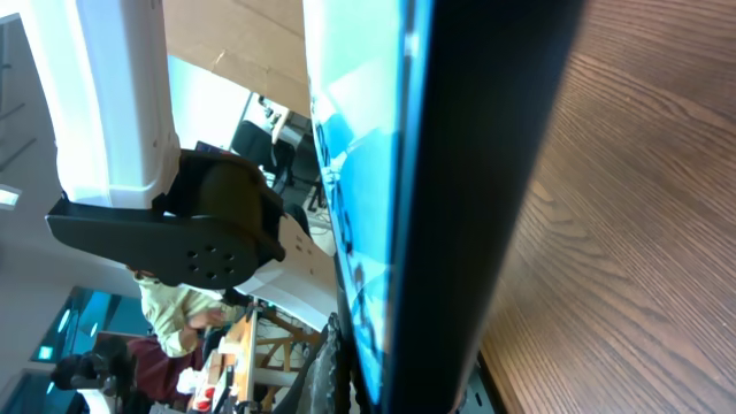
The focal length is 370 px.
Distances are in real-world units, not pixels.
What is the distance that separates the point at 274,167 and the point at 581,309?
3.115 metres

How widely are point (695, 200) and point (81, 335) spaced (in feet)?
14.893

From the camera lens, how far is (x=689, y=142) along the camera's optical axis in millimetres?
358

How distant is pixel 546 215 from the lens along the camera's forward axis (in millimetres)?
468

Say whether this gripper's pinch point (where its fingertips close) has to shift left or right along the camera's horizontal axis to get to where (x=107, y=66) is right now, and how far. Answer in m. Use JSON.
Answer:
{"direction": "left", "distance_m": 0.132}

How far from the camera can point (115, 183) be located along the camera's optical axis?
0.228 metres

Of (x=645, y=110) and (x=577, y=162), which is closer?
(x=645, y=110)

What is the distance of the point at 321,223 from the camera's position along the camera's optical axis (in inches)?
124.92

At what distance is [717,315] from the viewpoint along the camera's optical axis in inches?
11.74

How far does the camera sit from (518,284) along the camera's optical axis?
0.470m

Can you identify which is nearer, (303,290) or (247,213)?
(247,213)

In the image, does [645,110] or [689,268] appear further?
[645,110]

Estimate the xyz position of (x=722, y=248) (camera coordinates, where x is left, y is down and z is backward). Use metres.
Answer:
(-0.300, 0.036, -0.310)

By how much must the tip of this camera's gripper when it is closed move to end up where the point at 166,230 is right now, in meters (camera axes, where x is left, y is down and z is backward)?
(0.129, -0.019, -0.147)

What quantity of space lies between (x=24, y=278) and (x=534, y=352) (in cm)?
447.1

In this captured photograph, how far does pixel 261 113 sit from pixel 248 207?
10.367ft

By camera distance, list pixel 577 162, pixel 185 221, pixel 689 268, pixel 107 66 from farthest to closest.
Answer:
pixel 577 162 > pixel 689 268 > pixel 185 221 > pixel 107 66

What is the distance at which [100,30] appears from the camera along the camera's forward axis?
0.180 metres

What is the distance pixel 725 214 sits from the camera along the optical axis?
316 mm

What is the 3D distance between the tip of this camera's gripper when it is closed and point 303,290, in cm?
25.2

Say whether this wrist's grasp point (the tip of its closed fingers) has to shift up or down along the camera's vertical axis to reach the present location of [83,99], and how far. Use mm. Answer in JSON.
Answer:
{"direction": "up", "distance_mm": 91}

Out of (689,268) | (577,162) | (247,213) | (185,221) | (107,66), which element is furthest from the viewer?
(577,162)

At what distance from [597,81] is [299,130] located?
3046 millimetres

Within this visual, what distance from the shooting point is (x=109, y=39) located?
184 mm

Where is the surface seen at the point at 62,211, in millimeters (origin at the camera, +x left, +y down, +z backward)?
(185, 3, -226)

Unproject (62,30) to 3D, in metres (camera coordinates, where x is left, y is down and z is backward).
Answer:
(0.143, -0.083, -0.175)

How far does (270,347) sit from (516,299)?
2.398m
